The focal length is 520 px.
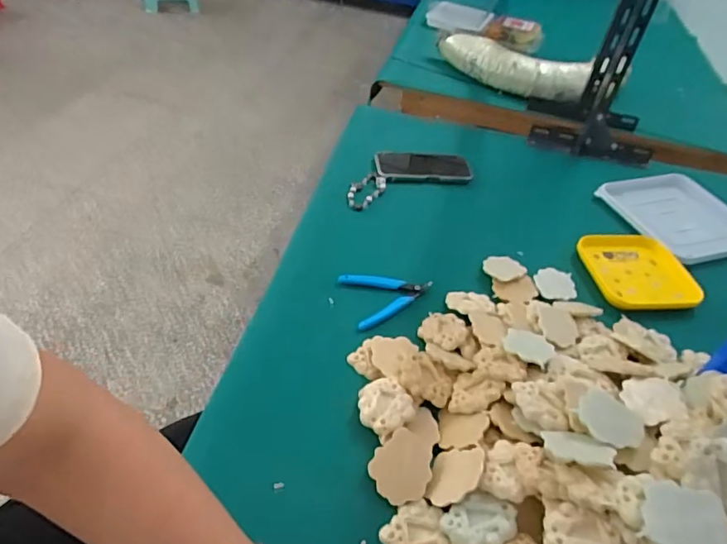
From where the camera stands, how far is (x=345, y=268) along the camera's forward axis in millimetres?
716

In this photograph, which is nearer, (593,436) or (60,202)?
(593,436)

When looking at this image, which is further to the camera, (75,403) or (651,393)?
(651,393)

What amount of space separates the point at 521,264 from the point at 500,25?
3.187ft

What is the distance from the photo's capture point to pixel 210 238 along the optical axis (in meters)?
1.842

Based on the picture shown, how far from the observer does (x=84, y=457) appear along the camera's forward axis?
282 millimetres

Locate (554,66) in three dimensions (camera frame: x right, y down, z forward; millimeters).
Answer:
(431, -465, 1185)

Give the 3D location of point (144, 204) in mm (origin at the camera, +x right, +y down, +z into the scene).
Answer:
(-807, -249, 1930)

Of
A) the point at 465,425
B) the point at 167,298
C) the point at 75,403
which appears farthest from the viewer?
the point at 167,298

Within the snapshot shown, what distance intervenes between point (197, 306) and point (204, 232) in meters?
0.362

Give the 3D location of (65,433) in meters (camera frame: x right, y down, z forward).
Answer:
(-0.161, 0.087, 0.283)

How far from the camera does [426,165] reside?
3.044 feet

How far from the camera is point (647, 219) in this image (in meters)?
0.879

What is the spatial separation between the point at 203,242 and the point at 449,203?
1.187 metres

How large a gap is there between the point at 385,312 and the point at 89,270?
1318mm

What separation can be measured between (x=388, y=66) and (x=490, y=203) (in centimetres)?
62.7

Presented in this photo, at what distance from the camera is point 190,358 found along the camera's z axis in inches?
57.86

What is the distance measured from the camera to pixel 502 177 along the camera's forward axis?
91.4cm

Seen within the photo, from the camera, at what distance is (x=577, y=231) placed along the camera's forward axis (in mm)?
833

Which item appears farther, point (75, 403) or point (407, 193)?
point (407, 193)

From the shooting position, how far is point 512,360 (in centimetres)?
58.4

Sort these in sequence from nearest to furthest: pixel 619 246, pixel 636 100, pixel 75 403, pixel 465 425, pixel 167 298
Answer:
pixel 75 403, pixel 465 425, pixel 619 246, pixel 636 100, pixel 167 298

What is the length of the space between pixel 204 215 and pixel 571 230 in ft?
4.724
